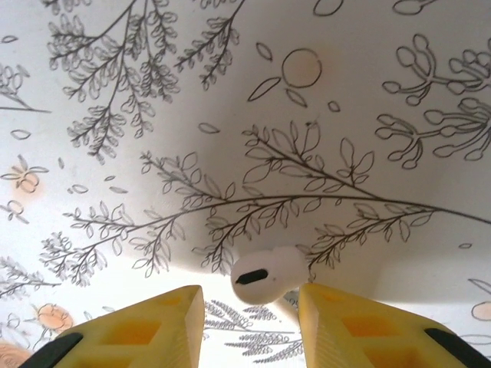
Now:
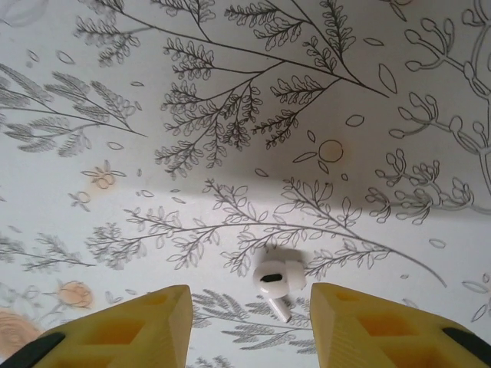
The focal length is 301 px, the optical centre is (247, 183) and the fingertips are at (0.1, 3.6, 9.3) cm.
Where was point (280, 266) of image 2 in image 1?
[266, 257]
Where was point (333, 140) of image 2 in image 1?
[300, 49]
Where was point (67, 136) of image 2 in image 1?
out of view
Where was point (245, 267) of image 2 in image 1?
[229, 264]
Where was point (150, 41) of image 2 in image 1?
out of view
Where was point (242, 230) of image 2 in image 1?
[208, 215]
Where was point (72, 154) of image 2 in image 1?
out of view
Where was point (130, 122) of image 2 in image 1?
[23, 97]
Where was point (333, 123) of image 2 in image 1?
[293, 19]
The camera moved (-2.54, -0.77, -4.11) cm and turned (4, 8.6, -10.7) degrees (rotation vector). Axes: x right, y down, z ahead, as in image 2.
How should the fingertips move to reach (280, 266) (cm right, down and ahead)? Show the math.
Same point in image 1: (266, 257)
Lens distortion: small
Without the rotation = (266, 257) rotated by (-4, -8.6, 10.7) degrees = (204, 278)
Parallax in x = 204 - 280 = -76 px
Pixels from centre = 204 - 247 = -43 px
Depth = (focal length * move right - pixels from centre * move ahead) / parallax = (301 * (-2.54) - (-43) * (-4.11)) / (-76) = (-764.54 - 176.73) / (-76) = -941.27 / (-76) = 12.4 cm
Right of the camera = (x - centre x) * depth / focal length = (280 - 247) * 12.4 / 301 = 1.4 cm
Down from the camera = (y - centre y) * depth / focal length = (266 - 183) * 12.4 / 301 = 3.4 cm
From the fingertips = (right, down, depth) - fingertips = (1.4, 3.4, 12.4) - (0.1, 3.6, 9.3) = (1.3, -0.2, 3.1) cm
Would the fingertips close on that exact spot? no
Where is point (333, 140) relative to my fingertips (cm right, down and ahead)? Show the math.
Same point in image 1: (300, 49)
Lens distortion: small
Without the rotation = (300, 49) rotated by (-4, -8.6, 10.7) degrees = (275, 83)
Parallax in x = 275 - 333 = -58 px
Pixels from centre = 275 - 247 = 28 px
Depth = (focal length * move right - pixels from centre * move ahead) / parallax = (301 * (-2.54) - 28 * (-4.11)) / (-58) = (-764.54 - (-115.08)) / (-58) = -649.46 / (-58) = 11.2 cm
Right of the camera = (x - centre x) * depth / focal length = (333 - 247) * 11.2 / 301 = 3.2 cm
Down from the camera = (y - centre y) * depth / focal length = (140 - 183) * 11.2 / 301 = -1.6 cm
From the fingertips = (right, down, depth) - fingertips = (3.2, -1.6, 11.2) - (0.1, 3.6, 9.3) = (3.1, -5.2, 1.9) cm
Would the fingertips close on that exact spot? no
